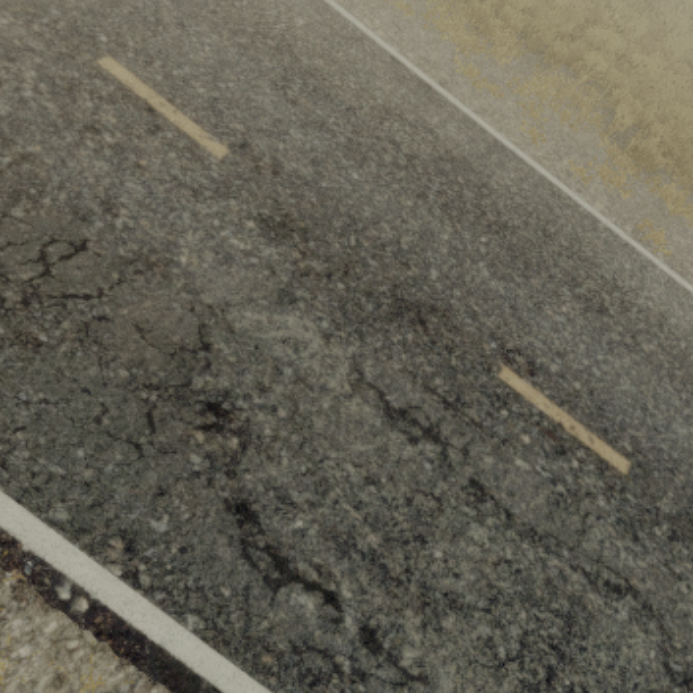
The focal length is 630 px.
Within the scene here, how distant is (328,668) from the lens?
173 inches

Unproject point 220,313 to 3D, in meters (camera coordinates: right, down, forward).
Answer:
(-1.06, -0.28, 5.35)

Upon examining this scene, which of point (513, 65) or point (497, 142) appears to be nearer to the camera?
point (497, 142)

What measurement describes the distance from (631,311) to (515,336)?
208 cm

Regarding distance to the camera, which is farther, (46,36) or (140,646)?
(46,36)

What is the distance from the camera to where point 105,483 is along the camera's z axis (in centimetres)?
441

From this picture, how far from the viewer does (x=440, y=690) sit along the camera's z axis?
461cm

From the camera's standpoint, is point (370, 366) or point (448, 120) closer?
point (370, 366)

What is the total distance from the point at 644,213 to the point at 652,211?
22 centimetres

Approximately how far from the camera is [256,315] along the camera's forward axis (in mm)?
5475

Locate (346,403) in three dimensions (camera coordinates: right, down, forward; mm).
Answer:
(5, 492, 5404)

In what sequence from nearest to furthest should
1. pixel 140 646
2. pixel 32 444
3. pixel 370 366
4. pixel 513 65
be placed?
pixel 140 646
pixel 32 444
pixel 370 366
pixel 513 65

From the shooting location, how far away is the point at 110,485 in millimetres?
4415

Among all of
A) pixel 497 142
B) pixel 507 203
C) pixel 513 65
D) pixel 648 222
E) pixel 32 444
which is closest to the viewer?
pixel 32 444

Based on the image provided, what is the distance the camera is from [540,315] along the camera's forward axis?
6.95 m

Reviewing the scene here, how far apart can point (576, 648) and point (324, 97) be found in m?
6.20

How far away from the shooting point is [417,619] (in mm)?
4779

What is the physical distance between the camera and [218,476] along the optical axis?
472cm

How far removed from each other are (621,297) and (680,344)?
0.95 meters

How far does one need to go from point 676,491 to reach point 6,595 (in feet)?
19.9

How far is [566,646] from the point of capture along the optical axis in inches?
202

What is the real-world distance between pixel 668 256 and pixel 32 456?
860 centimetres

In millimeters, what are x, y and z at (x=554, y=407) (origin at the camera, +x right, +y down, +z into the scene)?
(2112, 619, 6325)
